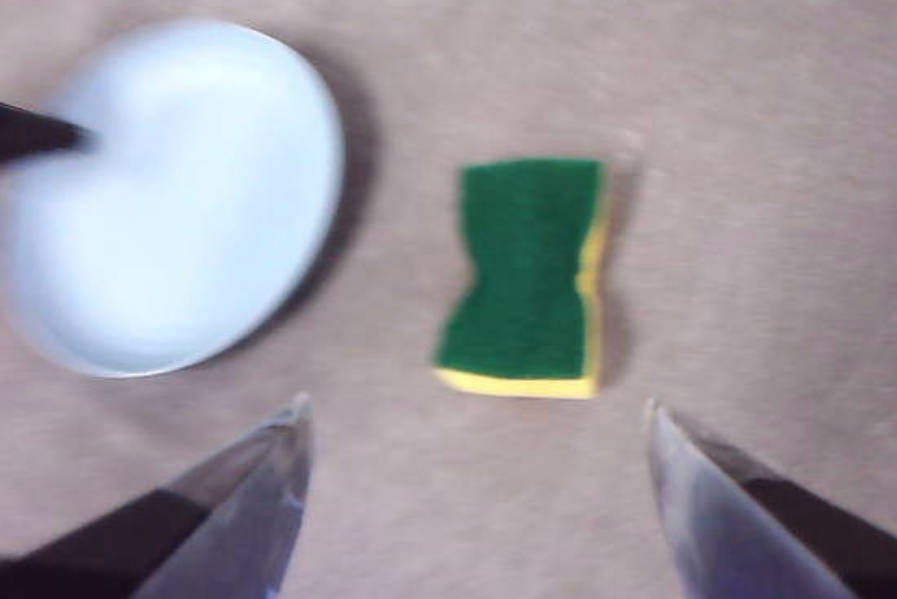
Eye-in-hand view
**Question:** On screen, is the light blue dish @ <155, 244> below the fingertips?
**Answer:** no

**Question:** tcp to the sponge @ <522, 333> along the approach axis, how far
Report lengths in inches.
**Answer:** approximately 6.2 in

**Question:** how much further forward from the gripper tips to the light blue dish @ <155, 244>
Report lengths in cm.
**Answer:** approximately 27.7 cm

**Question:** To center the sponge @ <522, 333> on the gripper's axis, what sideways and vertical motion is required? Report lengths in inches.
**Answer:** right 0.7 in, then down 2.3 in

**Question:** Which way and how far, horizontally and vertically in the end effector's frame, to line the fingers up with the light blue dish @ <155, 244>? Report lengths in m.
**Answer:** left 0.182 m, then down 0.059 m

